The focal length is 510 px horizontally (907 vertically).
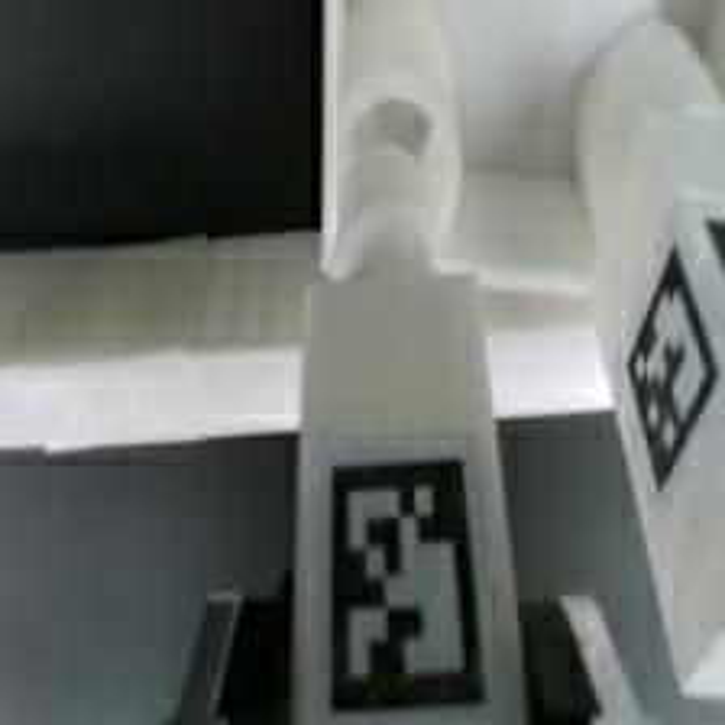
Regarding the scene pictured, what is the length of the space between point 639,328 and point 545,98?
0.05m

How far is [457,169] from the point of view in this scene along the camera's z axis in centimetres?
12.9

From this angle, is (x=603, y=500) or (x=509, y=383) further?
(x=603, y=500)

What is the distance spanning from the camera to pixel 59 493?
0.730ft

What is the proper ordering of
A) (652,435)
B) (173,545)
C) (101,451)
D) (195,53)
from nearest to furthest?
(652,435), (195,53), (101,451), (173,545)

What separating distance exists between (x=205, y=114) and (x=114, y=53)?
0.03m

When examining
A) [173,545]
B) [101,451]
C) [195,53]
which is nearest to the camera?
[195,53]

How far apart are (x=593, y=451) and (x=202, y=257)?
157mm

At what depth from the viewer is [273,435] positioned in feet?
0.68

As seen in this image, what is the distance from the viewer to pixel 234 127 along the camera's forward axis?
150 millimetres

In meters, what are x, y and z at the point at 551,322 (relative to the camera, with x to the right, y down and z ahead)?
(0.051, -0.005, 0.143)

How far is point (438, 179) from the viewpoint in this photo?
0.13 m

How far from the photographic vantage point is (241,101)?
14.7 cm

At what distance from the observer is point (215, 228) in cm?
16.4

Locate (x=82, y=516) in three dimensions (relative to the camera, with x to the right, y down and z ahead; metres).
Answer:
(-0.127, 0.040, 0.229)

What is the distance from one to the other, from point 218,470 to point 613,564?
18.4cm

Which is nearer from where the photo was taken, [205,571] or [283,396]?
[283,396]

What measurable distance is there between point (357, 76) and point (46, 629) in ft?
0.82

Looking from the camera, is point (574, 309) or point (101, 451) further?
point (101, 451)

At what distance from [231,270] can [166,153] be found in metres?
0.03

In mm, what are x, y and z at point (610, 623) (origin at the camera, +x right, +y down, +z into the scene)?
(125, 78, 265)

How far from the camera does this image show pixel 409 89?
0.13 metres

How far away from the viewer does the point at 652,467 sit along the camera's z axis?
0.11 meters
